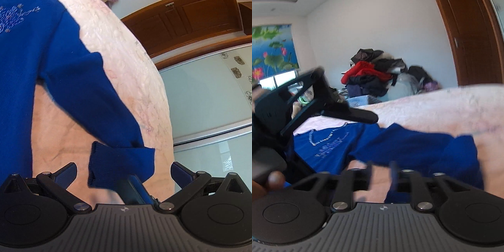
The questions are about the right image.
In this image, the depth of the brown wooden door at column 476, row 43 is roughly 5.0 feet.
Point column 457, row 45 sits 5.4 feet from the camera.
Point column 427, row 118 lies at roughly 1.1 feet from the camera.
The brown wooden door at column 476, row 43 lies at a distance from point column 382, row 92 of about 5.4 feet.
